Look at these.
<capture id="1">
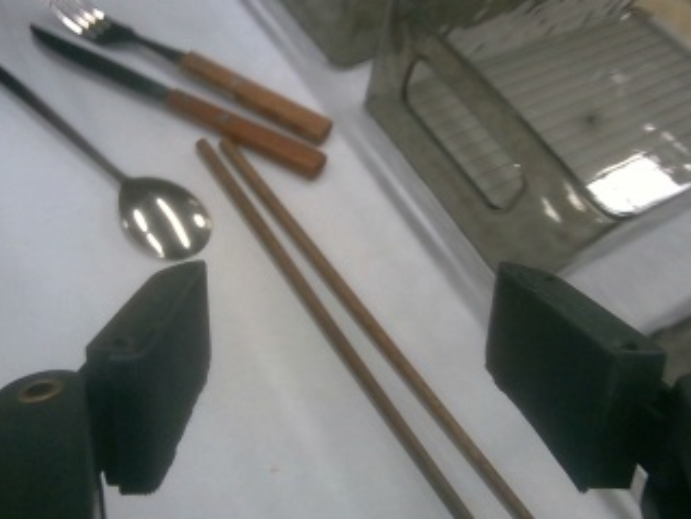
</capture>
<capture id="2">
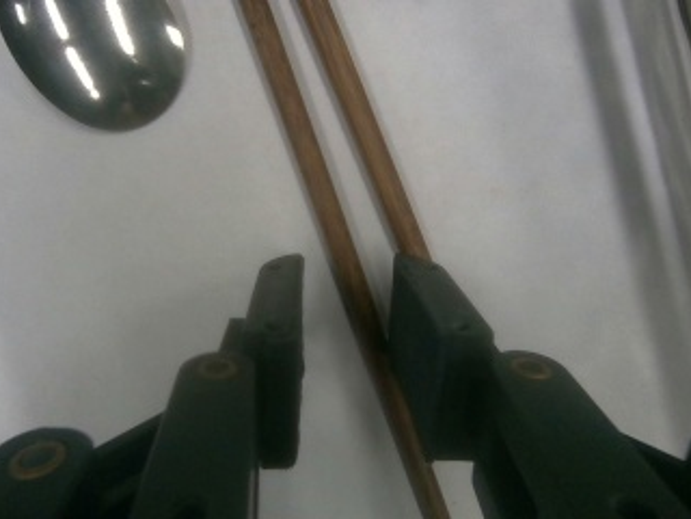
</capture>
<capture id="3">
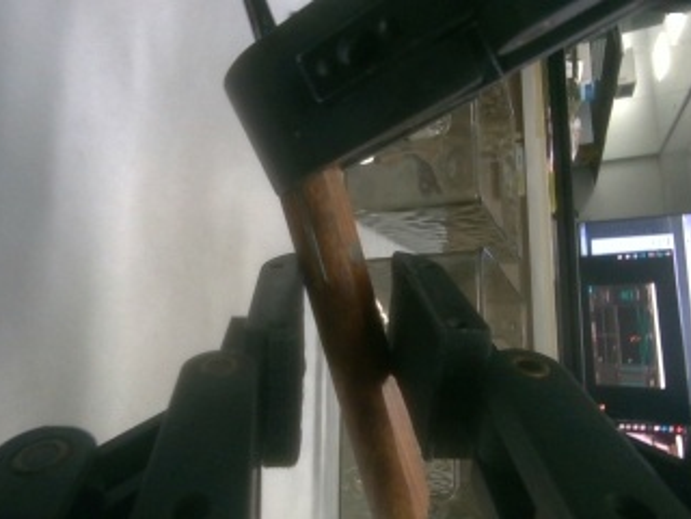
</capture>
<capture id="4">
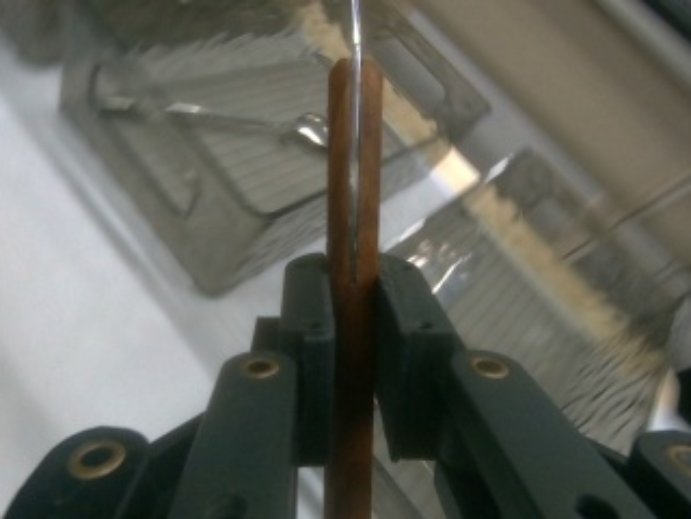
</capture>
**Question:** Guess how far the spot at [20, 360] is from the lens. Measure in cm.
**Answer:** 18.4

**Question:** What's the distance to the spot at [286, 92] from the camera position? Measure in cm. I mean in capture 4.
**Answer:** 37.7

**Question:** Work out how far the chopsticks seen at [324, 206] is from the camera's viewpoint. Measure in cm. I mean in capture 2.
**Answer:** 11.3

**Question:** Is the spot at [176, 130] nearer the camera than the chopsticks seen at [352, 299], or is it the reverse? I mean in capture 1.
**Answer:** chopsticks seen at [352, 299]

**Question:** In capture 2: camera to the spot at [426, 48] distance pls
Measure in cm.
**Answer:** 11.4

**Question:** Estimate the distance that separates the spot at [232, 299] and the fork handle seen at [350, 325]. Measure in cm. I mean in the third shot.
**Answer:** 10.2

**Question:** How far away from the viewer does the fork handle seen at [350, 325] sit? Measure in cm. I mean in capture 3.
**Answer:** 8.2

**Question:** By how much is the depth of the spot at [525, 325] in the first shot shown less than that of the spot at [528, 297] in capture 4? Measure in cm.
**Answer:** 30.9

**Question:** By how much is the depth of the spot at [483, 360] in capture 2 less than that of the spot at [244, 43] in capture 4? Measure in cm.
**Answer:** 27.1

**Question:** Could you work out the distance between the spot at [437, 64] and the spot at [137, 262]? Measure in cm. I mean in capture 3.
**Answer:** 10.1

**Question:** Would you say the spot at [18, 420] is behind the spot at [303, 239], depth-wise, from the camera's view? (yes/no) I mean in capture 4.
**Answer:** no

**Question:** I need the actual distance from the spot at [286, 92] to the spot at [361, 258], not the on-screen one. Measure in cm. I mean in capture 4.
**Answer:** 33.3

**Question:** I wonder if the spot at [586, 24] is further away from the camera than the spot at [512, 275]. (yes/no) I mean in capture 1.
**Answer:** yes

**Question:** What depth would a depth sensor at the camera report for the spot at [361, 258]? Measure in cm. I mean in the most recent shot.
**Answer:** 7.7

